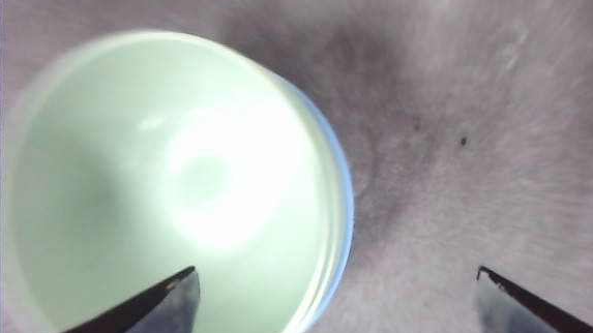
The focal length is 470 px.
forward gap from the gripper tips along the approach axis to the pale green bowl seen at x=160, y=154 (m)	0.12
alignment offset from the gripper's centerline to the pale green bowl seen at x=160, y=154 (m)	left by 0.09 / up by 0.00
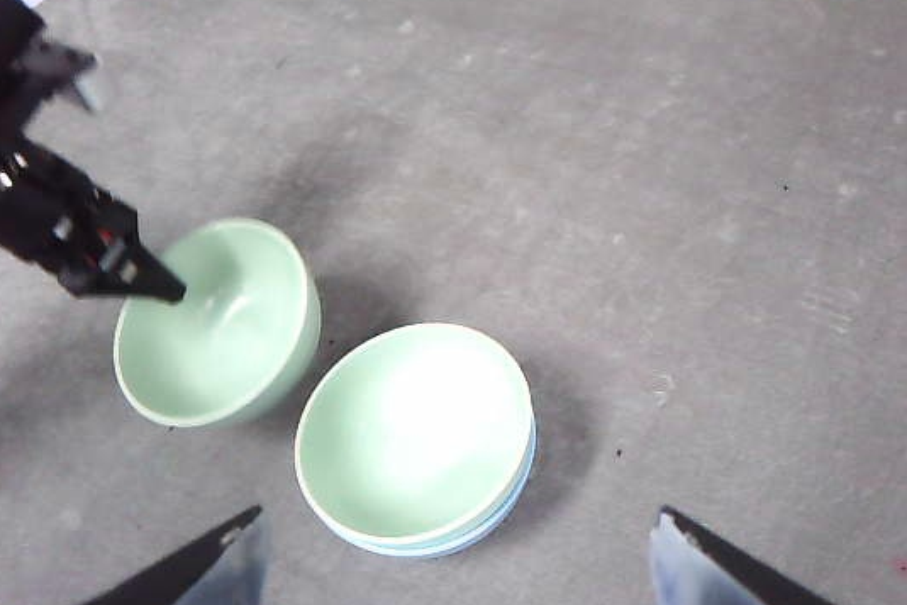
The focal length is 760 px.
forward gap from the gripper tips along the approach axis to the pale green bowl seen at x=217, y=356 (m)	0.38
